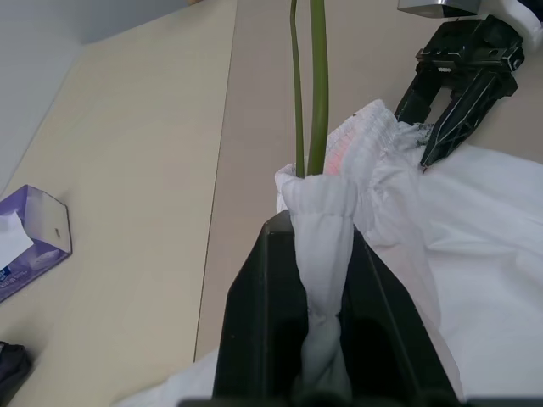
I want to know how far the surface at (6,176) is from the camera. Tell me briefly.
I'd say 54.2 cm.

Give me the range from the camera to the surface at (426,227). Tell me briefly.
24.9 cm from the camera.

Please report the distance between the lens and the surface at (92,314). Tell me briefly.
Roughly 33.2 cm.

How much distance lies between the surface at (516,226) and the surface at (41,149), point to point? Tell me briefly.
My estimate is 67.4 cm.

camera to the surface at (41,149) distance pls
Tell me briefly.
It's about 57.0 cm away.

distance camera the surface at (42,130)
Tell me briefly.
Estimated at 61.0 cm.

If I'm looking through this camera, how far away is the surface at (516,226)? Tell me briefly.
The camera is 22.7 cm from the surface at (516,226).

